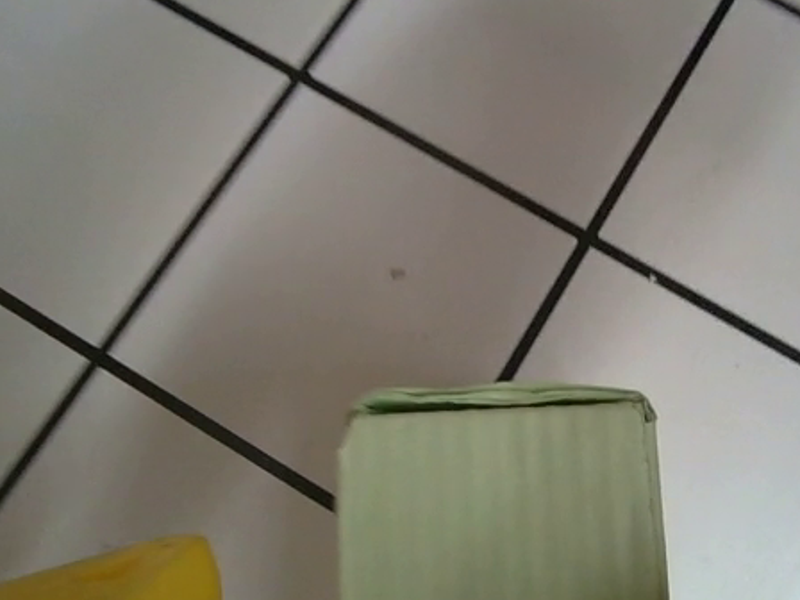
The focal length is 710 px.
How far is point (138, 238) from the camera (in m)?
0.202
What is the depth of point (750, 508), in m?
0.190
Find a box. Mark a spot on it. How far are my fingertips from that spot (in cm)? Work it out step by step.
Where the fingertips would meet: pixel (517, 573), depth ≈ 9.4 cm
Box: pixel (504, 593), depth ≈ 8.8 cm
Ahead = object depth − fingertip depth = 8.8 − 9.4 = -0.6 cm
Right of the fingertips ≈ -0.2 cm
Down from the fingertips ≈ 0.1 cm
Total distance = √(ahead² + right² + down²) = √((-0.6)² + (-0.2)² + 0.1²) = 0.6 cm
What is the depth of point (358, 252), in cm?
20.3
